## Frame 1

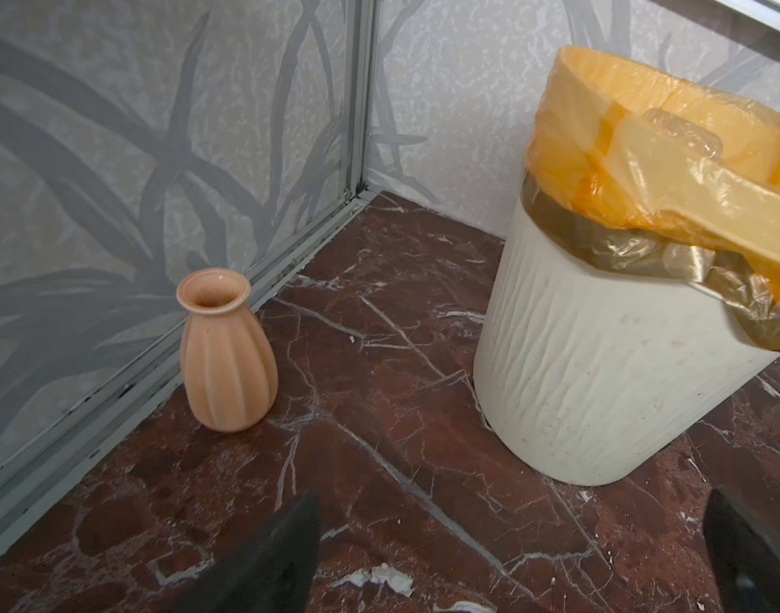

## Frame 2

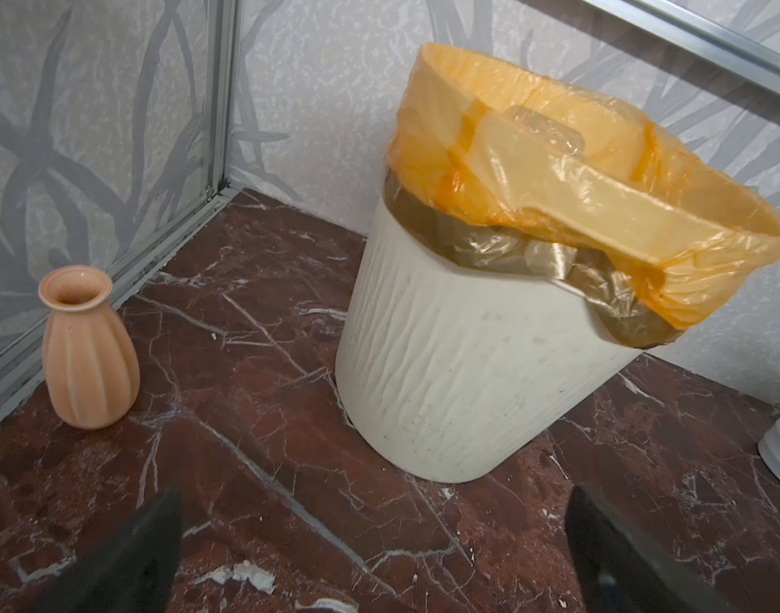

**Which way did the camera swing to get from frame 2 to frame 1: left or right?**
Left.

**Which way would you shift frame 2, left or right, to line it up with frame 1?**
Right.

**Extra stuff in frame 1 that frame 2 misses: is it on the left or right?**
Left.

